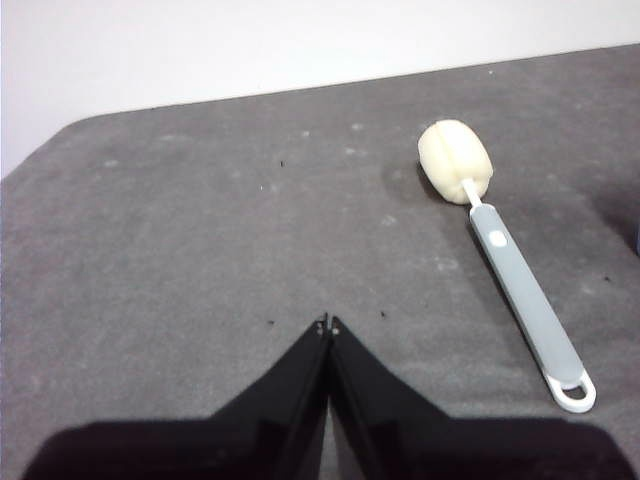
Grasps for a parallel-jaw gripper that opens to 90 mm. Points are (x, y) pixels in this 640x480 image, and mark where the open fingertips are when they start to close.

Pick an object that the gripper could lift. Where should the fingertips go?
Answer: [[455, 248], [519, 232]]

